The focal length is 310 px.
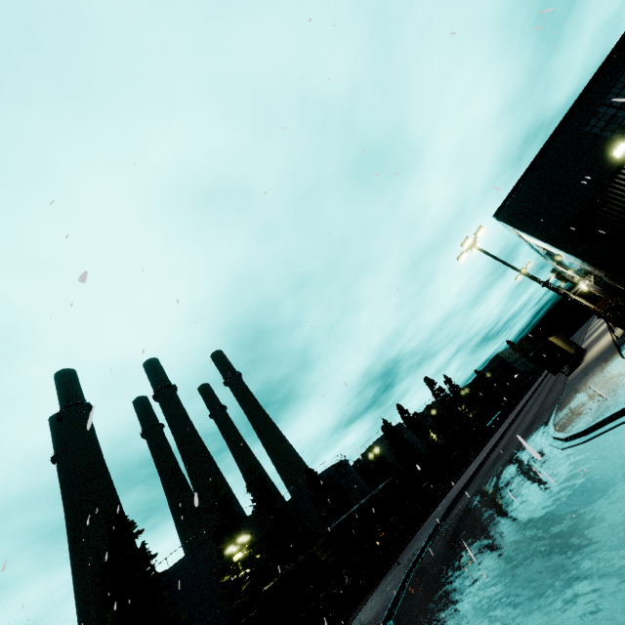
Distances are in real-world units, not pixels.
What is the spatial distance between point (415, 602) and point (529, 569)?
27.4 ft

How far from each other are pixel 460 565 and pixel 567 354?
27469 millimetres

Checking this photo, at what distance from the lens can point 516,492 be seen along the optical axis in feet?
47.0

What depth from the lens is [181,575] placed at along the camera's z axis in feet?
107

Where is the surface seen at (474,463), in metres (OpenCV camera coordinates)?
(19.96, 18.63, 38.59)

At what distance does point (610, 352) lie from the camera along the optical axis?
21.5m

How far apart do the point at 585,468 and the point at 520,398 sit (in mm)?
77497

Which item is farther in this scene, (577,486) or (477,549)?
(477,549)

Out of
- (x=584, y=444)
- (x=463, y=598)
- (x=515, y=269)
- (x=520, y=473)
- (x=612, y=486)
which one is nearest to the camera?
(x=612, y=486)

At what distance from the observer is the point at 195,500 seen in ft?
8.32

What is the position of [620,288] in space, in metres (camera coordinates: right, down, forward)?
(17.52, -1.36, 17.77)

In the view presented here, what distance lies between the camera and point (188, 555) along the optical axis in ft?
111

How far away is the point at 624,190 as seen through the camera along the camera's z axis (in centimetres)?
1159

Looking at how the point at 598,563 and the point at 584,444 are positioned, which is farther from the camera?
the point at 584,444

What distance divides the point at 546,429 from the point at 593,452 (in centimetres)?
1156

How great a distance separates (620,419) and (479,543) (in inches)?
279

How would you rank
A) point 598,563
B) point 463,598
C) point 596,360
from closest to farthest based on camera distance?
1. point 598,563
2. point 463,598
3. point 596,360

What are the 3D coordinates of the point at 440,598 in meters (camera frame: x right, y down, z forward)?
(4.60, 10.24, 11.20)

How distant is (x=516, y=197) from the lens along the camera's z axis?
1388 centimetres

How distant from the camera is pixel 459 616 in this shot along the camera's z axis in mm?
8773

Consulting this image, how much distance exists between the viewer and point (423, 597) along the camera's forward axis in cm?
1302

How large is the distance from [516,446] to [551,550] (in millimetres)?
19988

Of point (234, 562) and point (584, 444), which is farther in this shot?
point (234, 562)
